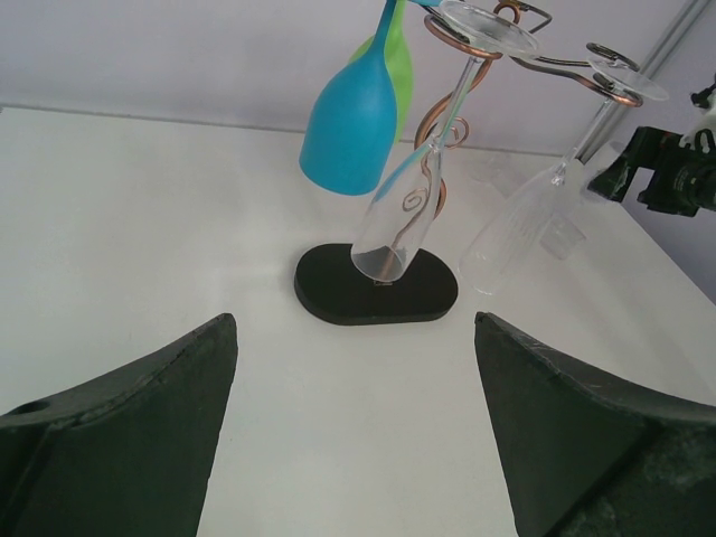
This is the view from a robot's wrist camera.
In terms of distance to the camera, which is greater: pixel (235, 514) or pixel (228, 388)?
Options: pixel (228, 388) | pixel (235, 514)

pixel (235, 514)

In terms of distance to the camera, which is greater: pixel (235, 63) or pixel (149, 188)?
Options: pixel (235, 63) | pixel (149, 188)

pixel (235, 63)

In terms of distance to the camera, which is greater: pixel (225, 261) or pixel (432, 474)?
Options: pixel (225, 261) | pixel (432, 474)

pixel (225, 261)

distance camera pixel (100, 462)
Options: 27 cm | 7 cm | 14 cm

7 cm

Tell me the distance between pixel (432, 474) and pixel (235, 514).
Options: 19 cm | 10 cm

19 cm

